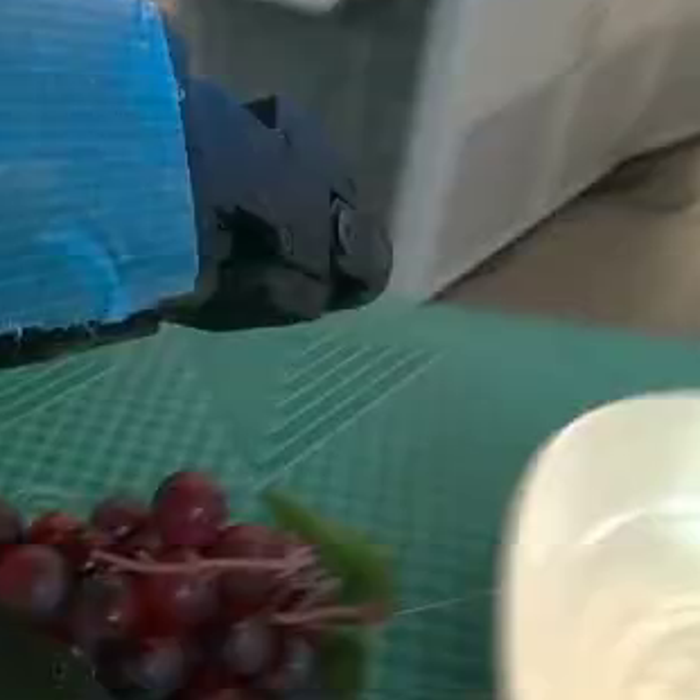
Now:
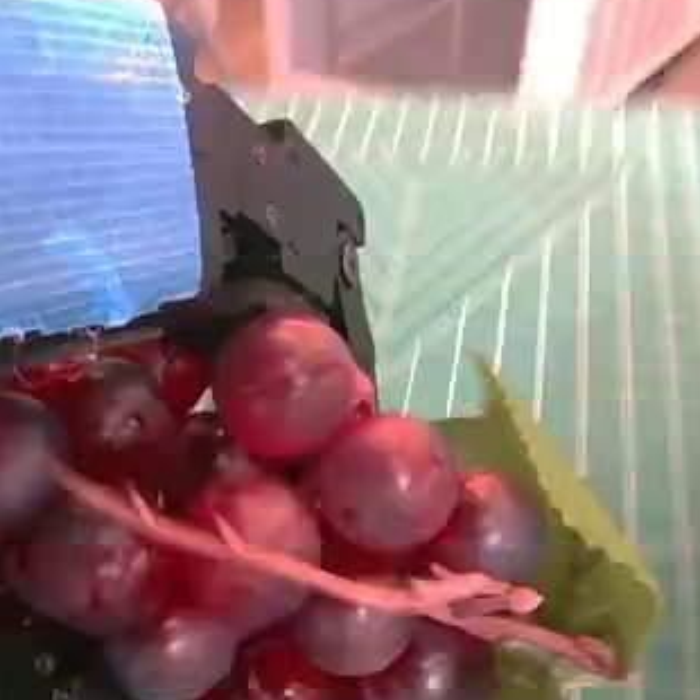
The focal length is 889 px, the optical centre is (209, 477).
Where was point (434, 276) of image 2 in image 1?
[304, 420]
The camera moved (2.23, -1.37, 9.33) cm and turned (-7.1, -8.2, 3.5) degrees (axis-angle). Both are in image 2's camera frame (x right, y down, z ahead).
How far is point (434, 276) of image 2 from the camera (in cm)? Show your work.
Match in image 1: (304, 420)
Lens distortion: small
With the camera's turn undone = (304, 420) rotated by (7.1, 8.2, -3.5) degrees = (431, 295)
Disparity in y = 295 - 276 = 19 px
Pixels from centre = 295 - 477 = -182 px
Depth = (focal length · move down - pixels from centre · move ahead) / disparity = (889 · (-1.37) - (-182) · 9.33) / 19 = (-1217.93 - (-1698.06)) / 19 = 480.13 / 19 = 25.3 cm
